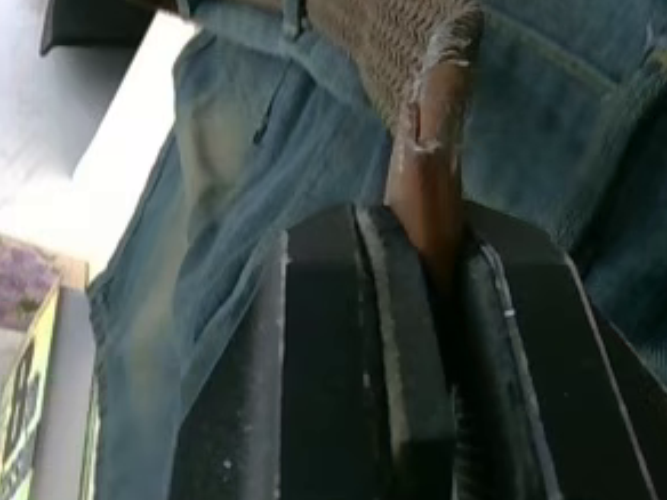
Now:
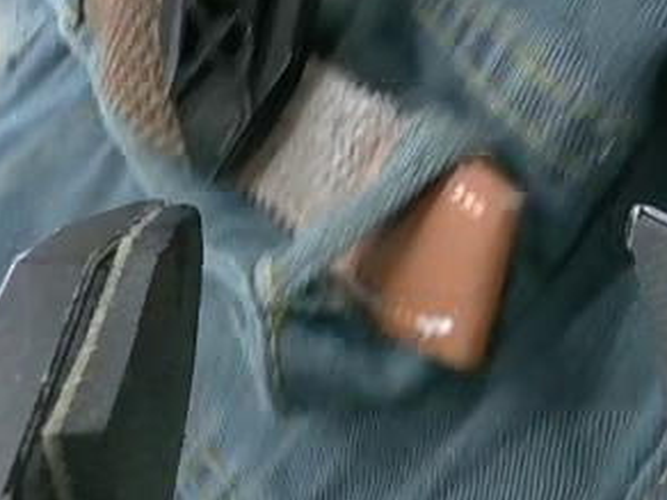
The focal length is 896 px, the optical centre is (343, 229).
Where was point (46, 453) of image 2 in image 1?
on the gripper
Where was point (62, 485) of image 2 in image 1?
on the gripper
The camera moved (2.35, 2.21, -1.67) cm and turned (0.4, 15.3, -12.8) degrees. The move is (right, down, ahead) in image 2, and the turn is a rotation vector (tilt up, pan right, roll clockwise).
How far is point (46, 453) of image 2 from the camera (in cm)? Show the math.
In image 1: it moves with the camera, so can't triangulate
Estimated depth ≈ 6.1 cm
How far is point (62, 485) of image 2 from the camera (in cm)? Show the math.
In image 1: it moves with the camera, so can't triangulate
Estimated depth ≈ 6.2 cm
